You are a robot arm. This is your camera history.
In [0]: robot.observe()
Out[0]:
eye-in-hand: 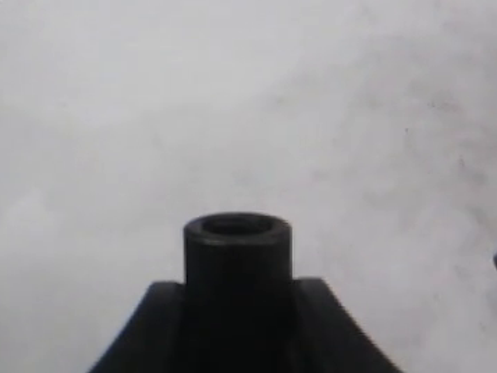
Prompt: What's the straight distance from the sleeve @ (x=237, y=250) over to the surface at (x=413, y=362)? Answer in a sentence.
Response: The surface at (x=413, y=362) lies at a distance from the sleeve @ (x=237, y=250) of about 14.6 centimeters.

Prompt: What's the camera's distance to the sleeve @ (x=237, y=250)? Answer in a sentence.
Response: The camera sees the sleeve @ (x=237, y=250) at a depth of 10.7 centimeters.

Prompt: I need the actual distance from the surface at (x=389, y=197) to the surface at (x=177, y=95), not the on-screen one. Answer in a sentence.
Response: The real-world distance between the surface at (x=389, y=197) and the surface at (x=177, y=95) is approximately 15.8 centimeters.

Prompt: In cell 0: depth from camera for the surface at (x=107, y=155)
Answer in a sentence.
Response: Seen from the camera, the surface at (x=107, y=155) lies at a depth of 37.9 centimeters.

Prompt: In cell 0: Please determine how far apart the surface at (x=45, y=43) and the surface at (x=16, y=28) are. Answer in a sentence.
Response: The distance from the surface at (x=45, y=43) to the surface at (x=16, y=28) is 5.9 centimeters.

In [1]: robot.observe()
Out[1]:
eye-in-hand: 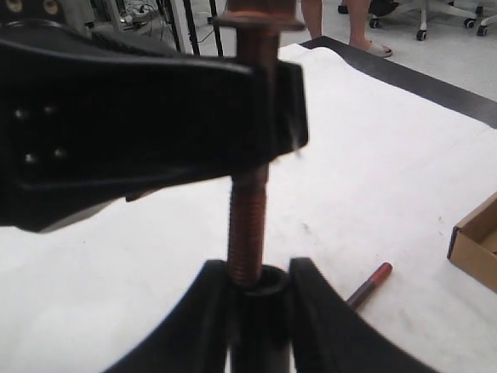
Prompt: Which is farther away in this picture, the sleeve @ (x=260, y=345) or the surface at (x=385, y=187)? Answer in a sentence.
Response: Out of the sleeve @ (x=260, y=345) and the surface at (x=385, y=187), the one further from the camera is the surface at (x=385, y=187).

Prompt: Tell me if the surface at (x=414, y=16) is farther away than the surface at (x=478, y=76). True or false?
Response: True

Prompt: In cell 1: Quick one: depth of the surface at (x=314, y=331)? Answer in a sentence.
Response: The distance between the lens and the surface at (x=314, y=331) is 8.2 centimeters.

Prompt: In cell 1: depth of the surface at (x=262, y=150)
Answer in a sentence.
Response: Along the camera's viewing axis, the surface at (x=262, y=150) is 9.3 centimeters out.

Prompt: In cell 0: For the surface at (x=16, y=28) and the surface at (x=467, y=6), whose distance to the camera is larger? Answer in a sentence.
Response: Seen from the camera, of the surface at (x=16, y=28) and the surface at (x=467, y=6) the further one is the surface at (x=16, y=28).

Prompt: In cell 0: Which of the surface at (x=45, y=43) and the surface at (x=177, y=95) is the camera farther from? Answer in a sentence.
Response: Comparing the surface at (x=177, y=95) and the surface at (x=45, y=43), the more distant object is the surface at (x=45, y=43).

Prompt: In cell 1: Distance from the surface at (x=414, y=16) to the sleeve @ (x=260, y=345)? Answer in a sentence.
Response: Measured point to point, the sleeve @ (x=260, y=345) and the surface at (x=414, y=16) are 327.4 centimeters apart.

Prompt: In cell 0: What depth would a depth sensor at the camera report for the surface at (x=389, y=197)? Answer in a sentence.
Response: The surface at (x=389, y=197) is at a depth of 28.1 centimeters.

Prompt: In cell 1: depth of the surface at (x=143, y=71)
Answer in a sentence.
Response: From where the picture was taken, the surface at (x=143, y=71) is about 9.6 centimeters away.

